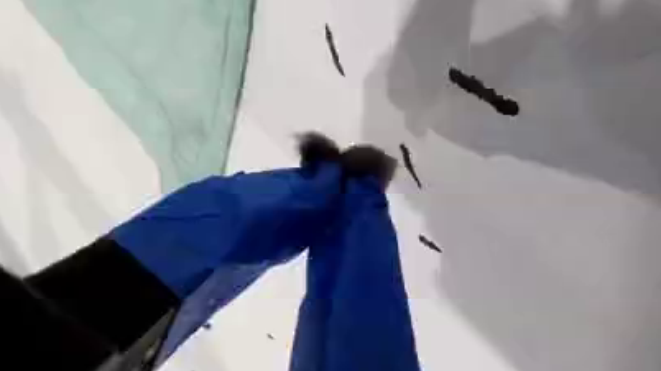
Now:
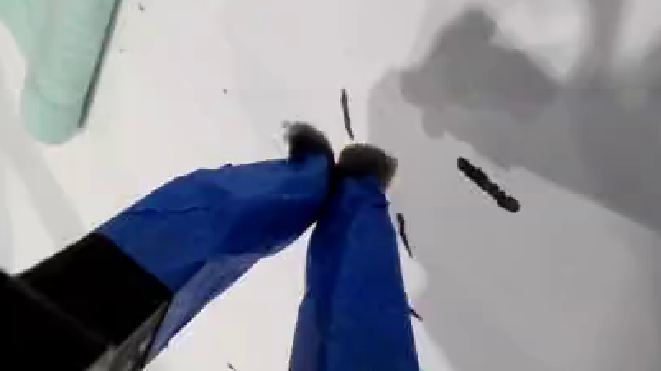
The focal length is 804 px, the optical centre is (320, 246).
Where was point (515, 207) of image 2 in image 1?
[514, 110]
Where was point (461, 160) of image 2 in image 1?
[452, 71]
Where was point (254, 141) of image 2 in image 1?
[253, 102]
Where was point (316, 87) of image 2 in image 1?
[301, 30]
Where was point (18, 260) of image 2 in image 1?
hidden
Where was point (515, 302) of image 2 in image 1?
[532, 214]
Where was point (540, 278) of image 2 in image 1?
[552, 181]
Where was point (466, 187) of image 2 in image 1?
[462, 100]
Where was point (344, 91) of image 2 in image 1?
[328, 26]
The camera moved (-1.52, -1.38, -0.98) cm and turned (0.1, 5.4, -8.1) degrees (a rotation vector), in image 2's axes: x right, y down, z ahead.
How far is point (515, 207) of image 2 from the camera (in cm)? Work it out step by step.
Same point in image 1: (514, 110)
Lens distortion: small
Corrected for the turn = (514, 110) rotated by (-0.1, -5.4, 8.1) degrees = (452, 137)
Parallax in y = 137 - 207 = -70 px
Pixels from centre = 137 - 246 = -109 px
Depth = (focal length · move down - pixels from centre · move ahead) / parallax = (804 · (-1.38) - (-109) · (-0.98)) / (-70) = (-1109.52 - 106.82) / (-70) = -1216.34 / (-70) = 17.4 cm
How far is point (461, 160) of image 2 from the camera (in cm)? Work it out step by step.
Same point in image 1: (452, 71)
Lens distortion: small
Corrected for the turn = (452, 71) rotated by (-0.1, -5.4, 8.1) degrees = (398, 89)
Parallax in y = 89 - 160 = -71 px
Pixels from centre = 89 - 246 = -157 px
Depth = (focal length · move down - pixels from centre · move ahead) / parallax = (804 · (-1.38) - (-157) · (-0.98)) / (-71) = (-1109.52 - 153.86) / (-71) = -1263.38 / (-71) = 17.8 cm
